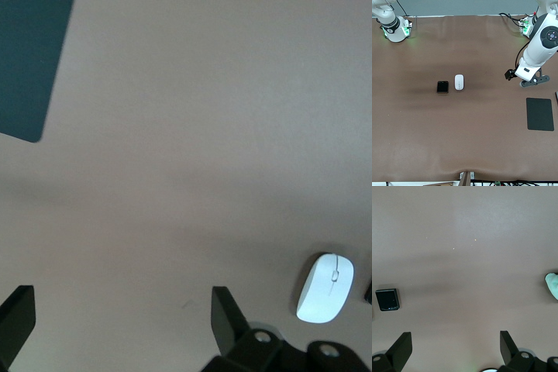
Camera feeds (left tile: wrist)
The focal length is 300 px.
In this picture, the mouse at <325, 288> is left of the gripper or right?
Confirmed: right.

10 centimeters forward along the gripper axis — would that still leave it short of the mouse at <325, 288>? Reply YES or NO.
YES

